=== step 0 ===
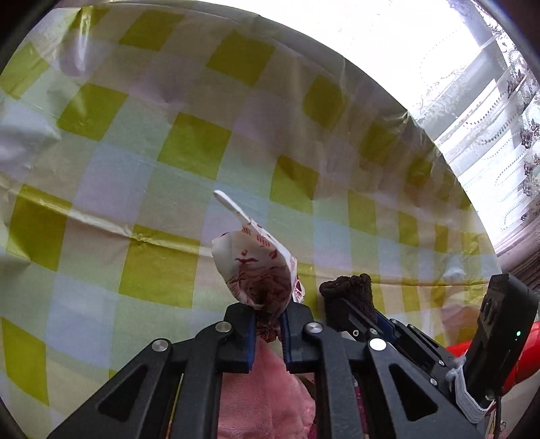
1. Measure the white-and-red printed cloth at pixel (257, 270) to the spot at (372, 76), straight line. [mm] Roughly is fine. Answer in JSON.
{"value_mm": 291}
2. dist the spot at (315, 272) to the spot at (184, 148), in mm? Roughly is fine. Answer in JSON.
{"value_mm": 169}
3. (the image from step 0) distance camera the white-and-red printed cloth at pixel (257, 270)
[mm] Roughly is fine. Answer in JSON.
{"value_mm": 82}
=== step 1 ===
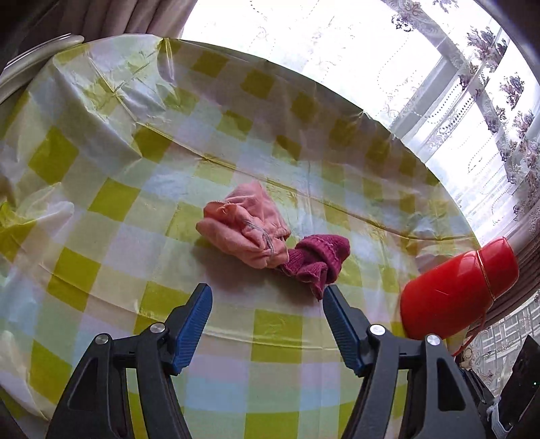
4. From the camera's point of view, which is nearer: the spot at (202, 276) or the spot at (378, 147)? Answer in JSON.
{"value": "spot at (202, 276)"}
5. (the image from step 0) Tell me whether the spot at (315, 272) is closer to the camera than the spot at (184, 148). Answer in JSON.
{"value": false}
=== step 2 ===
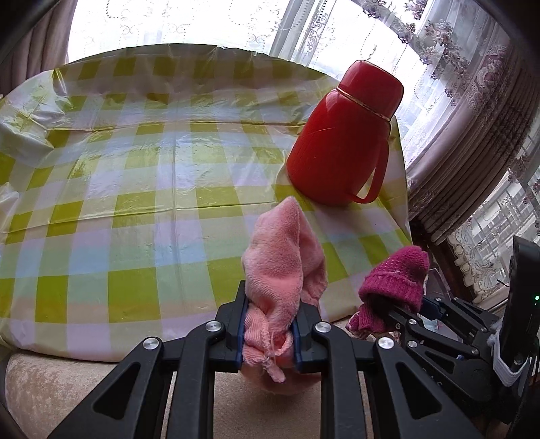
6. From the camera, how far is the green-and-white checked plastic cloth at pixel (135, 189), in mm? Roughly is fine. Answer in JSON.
{"value_mm": 239}
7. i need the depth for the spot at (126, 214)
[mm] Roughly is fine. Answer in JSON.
{"value_mm": 214}
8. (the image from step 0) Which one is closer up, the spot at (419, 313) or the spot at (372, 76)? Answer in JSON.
{"value": "spot at (372, 76)"}
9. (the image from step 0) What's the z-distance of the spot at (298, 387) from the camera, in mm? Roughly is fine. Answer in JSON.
{"value_mm": 99}
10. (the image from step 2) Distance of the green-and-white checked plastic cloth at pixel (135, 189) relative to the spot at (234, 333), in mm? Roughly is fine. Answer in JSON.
{"value_mm": 252}
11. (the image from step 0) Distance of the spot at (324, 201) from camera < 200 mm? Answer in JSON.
{"value": false}
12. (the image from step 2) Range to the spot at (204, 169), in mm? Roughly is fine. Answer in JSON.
{"value_mm": 296}
